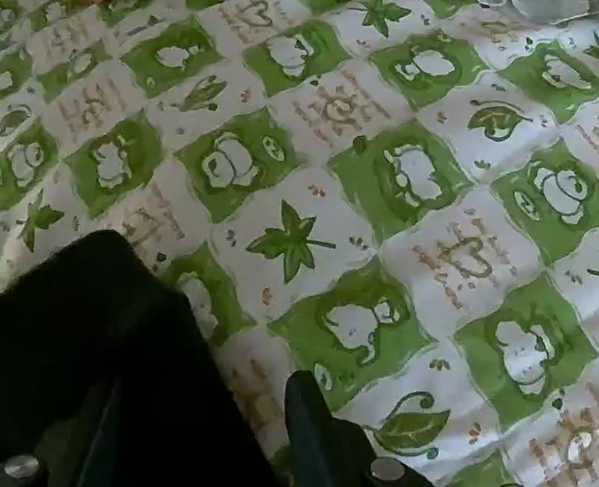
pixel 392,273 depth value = 15.5 centimetres
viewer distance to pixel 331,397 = 14.0 centimetres
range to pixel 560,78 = 17.3 centimetres
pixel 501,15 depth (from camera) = 19.1 centimetres
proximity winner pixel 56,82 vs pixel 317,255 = pixel 317,255
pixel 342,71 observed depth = 19.2 centimetres
